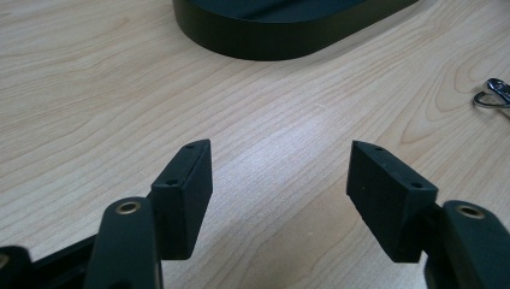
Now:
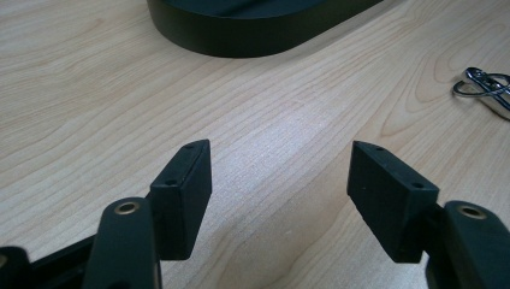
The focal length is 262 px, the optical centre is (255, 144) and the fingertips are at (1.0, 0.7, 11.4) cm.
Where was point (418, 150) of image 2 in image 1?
[439, 159]
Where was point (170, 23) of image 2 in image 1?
[193, 24]
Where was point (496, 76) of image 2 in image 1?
out of view
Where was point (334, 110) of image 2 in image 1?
[355, 115]
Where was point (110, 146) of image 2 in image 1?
[136, 141]
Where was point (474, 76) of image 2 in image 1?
[496, 87]
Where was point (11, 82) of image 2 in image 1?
[42, 76]
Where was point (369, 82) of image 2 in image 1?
[390, 89]
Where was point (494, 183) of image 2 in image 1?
out of view
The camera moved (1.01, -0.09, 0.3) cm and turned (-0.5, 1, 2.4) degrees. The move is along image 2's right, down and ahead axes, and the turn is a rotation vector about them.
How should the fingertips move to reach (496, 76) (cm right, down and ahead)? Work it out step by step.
Match in image 1: out of view, so can't triangulate
Depth ≈ 17.9 cm
Right of the camera = (x − centre x) × depth ÷ focal length = (496 − 255) × 17.9 ÷ 262 = 16.5 cm
Down from the camera = (y − centre y) × depth ÷ focal length = (76 − 144) × 17.9 ÷ 262 = -4.6 cm
Offset = (right, down, depth) − fingertips = (16.5, -4.6, 17.9) − (1.0, 0.7, 11.4) = (15.5, -5.3, 6.5) cm
Between the fingers? no
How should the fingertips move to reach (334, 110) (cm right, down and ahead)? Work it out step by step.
Match in image 1: (355, 115)
Lens distortion: small
Without the rotation = (355, 115) rotated by (0.5, -1, -2.4) degrees = (349, 109)
Disparity in x = 349 − 334 = 15 px
Pixels from centre = 349 − 255 = 94 px
Depth = (focal length × move right − pixels from centre × move ahead) ÷ disparity = (262 × 1.01 − 94 × 0.3) ÷ 15 = (264.62 − 28.2) ÷ 15 = 236.42 ÷ 15 = 15.8 cm
Right of the camera = (x − centre x) × depth ÷ focal length = (334 − 255) × 15.8 ÷ 262 = 4.8 cm
Down from the camera = (y − centre y) × depth ÷ focal length = (110 − 144) × 15.8 ÷ 262 = -2.1 cm
Offset = (right, down, depth) − fingertips = (4.8, -2.1, 15.8) − (1.0, 0.7, 11.4) = (3.8, -2.8, 4.4) cm
Between the fingers? no
